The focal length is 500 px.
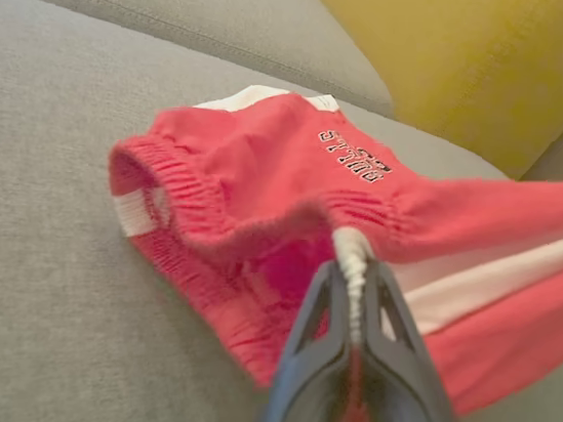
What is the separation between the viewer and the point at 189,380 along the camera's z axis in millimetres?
195

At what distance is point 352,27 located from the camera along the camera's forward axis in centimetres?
102.0

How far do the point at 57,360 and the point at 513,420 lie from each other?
9.50 inches

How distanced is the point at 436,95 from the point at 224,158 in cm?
70.0

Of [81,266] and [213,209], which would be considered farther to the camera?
[81,266]

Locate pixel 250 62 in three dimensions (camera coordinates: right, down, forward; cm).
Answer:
(-3.6, -18.7, 65.5)

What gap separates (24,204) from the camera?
0.719 ft

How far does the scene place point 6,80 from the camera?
0.277m

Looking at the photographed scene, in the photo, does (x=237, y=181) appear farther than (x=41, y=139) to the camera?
No

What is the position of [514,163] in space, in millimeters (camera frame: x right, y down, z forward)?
(449, -94, 922)

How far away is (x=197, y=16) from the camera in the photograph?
625 mm

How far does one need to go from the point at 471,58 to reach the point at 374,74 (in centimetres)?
16.0

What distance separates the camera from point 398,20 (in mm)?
912

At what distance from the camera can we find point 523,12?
724mm

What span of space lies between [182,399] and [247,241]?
0.233 feet

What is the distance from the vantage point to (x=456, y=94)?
79.7 centimetres
